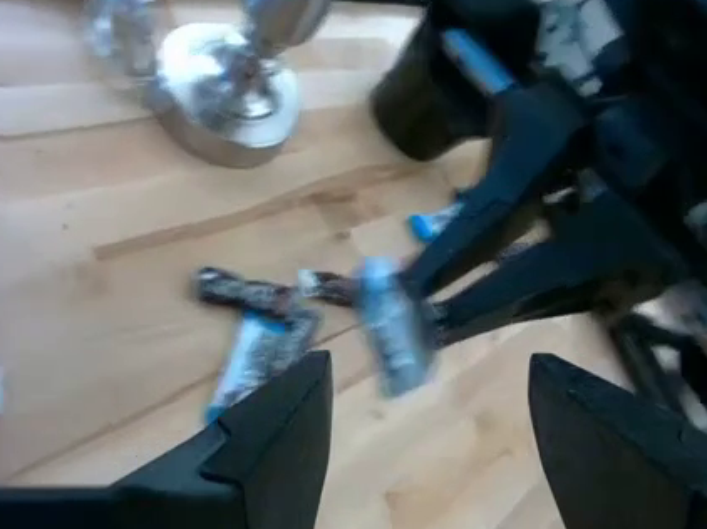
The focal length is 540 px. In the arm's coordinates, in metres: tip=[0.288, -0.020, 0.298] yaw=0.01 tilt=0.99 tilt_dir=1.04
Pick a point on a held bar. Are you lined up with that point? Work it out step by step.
Held bar: pixel (396, 337)
Spot straight below the gripper: (87, 485)
Offset right in the image ≈ -0.003 m
Offset up in the image ≈ 0.010 m
Image right, in the arm's axes = (cos(yaw), sin(yaw)) = (cos(0.01), sin(0.01)) = (1.000, 0.010)
Image up, in the arm's axes = (-sin(yaw), cos(yaw)) = (-0.010, 1.000)
Move = offset right · image right + offset up · image up = -0.003 · (1.000, 0.010) + 0.010 · (-0.010, 1.000) = (-0.003, 0.010) m
Goal = tip + move = (0.288, -0.020) + (-0.003, 0.010) = (0.285, -0.010) m
Length of the move = √((-0.003)² + 0.010²) = 0.010 m
Lined up (within 0.02 m)? 0.010 < 0.02, so yes
